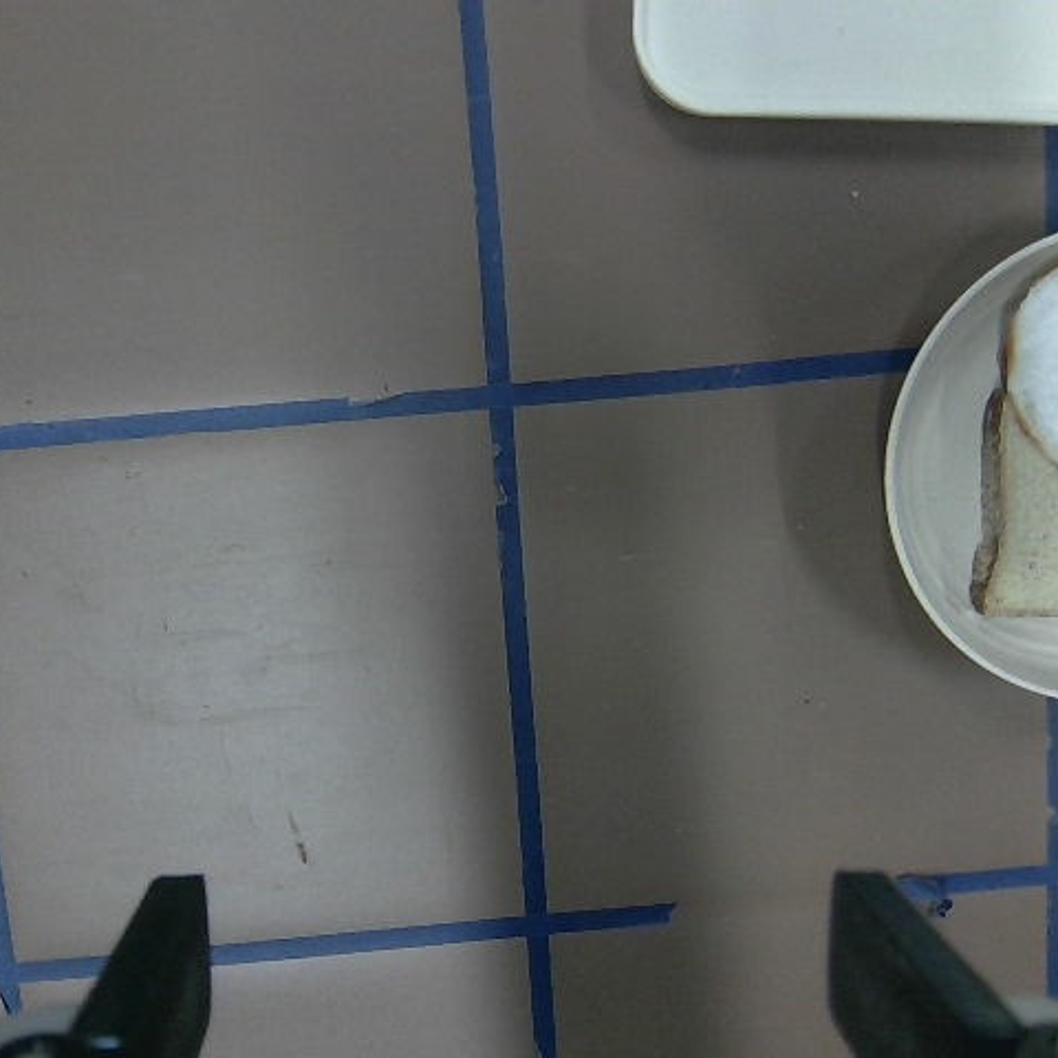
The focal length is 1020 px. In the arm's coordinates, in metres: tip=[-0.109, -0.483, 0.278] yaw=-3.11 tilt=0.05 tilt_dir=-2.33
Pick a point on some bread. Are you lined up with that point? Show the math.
Bread: at (1054, 549)
Where the gripper would land: (443, 612)
Gap right in the image ≈ 0.258 m
Gap up in the image ≈ 0.023 m
Image right, in the arm's axes = (cos(yaw), sin(yaw)) = (cos(-3.11), sin(-3.11)) = (-1.000, -0.032)
Image up, in the arm's axes = (-sin(yaw), cos(yaw)) = (0.032, -1.000)
Move = gap right × image right + gap up × image up = 0.258 × (-1.000, -0.032) + 0.023 × (0.032, -1.000) = (-0.257, -0.031) m
New position = tip + move = (-0.109, -0.483) + (-0.257, -0.031) = (-0.366, -0.514) m
Distance to move = √((-0.257)² + (-0.031)²) = 0.259 m
Lined up (within 0.02 m)? 0.259 ≥ 0.02, so no
